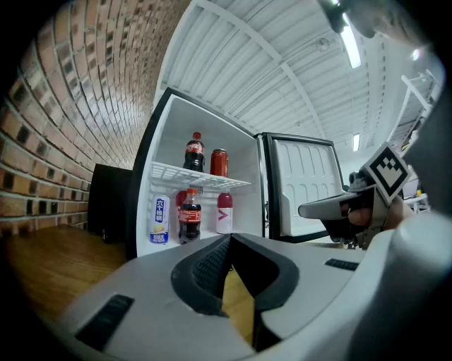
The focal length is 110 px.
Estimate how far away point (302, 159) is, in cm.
40.8
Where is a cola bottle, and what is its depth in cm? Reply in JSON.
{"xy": [195, 159], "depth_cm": 31.8}
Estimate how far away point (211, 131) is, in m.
0.391
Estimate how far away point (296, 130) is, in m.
2.351
